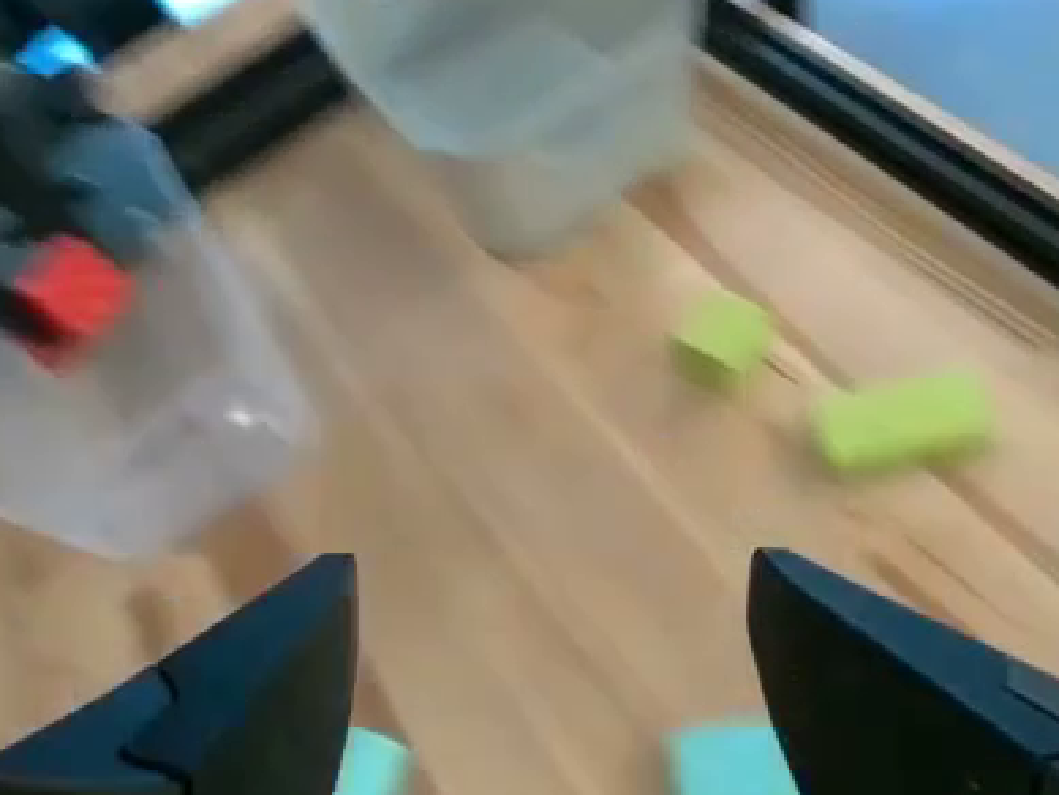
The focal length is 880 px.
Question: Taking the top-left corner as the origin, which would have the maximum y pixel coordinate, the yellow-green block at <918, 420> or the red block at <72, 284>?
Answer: the yellow-green block

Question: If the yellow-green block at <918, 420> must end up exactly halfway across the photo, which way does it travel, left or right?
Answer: left

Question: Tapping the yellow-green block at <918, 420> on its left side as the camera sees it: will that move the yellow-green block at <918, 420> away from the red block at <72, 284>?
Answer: yes

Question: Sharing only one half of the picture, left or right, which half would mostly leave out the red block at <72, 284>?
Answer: right

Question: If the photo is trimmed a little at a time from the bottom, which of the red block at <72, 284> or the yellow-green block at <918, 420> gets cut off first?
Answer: the yellow-green block

